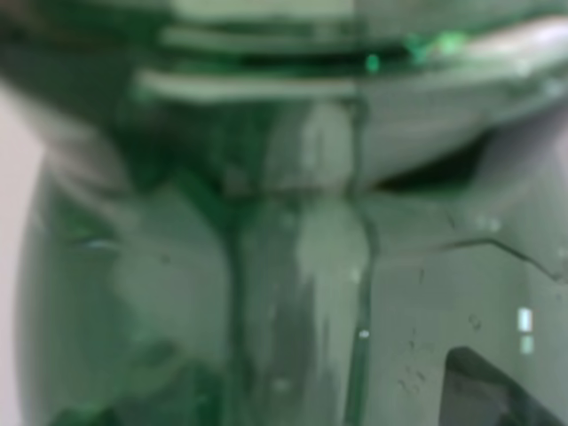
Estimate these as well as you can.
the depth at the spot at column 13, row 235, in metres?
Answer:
About 0.201 metres from the camera.
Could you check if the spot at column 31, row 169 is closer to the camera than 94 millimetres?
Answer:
No
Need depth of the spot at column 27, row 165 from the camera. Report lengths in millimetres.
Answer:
I'd estimate 205 millimetres.
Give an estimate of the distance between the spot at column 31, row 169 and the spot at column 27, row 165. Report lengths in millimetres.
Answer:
Roughly 2 millimetres in a straight line.
